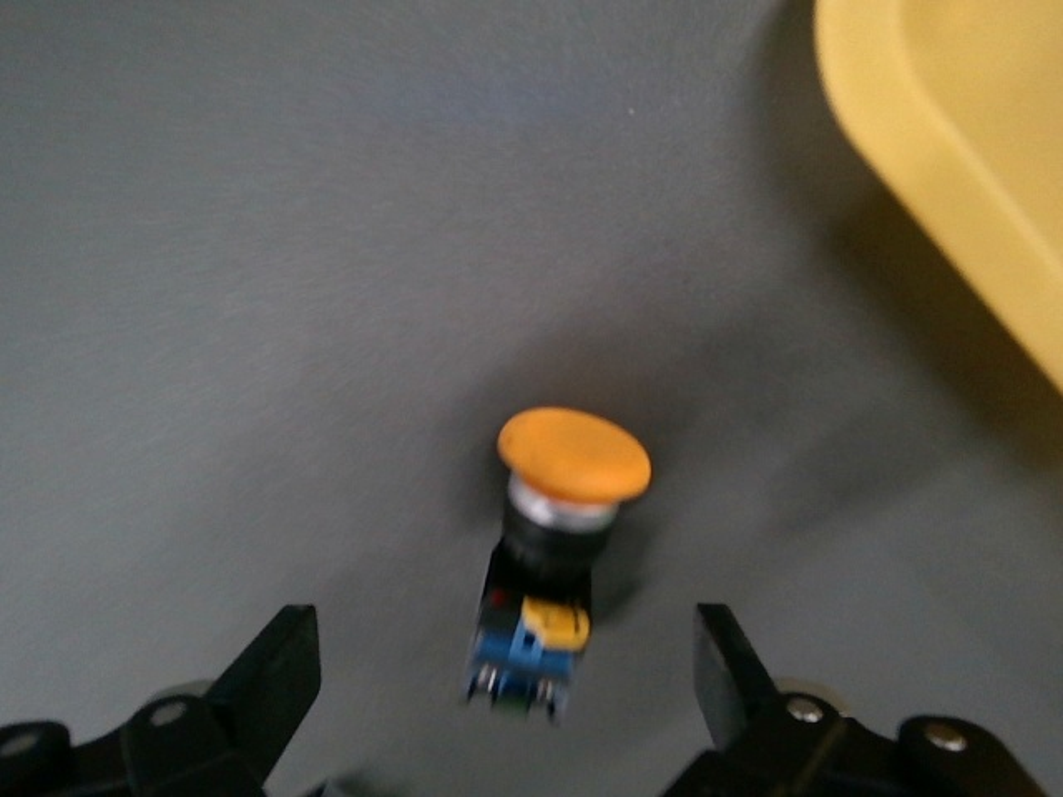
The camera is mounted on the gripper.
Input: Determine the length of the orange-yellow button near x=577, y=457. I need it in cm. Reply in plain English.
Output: I make the orange-yellow button near x=577, y=457 about 3.9 centimetres.
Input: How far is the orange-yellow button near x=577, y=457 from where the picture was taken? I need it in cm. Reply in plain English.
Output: It's roughly 15.8 centimetres from the lens.
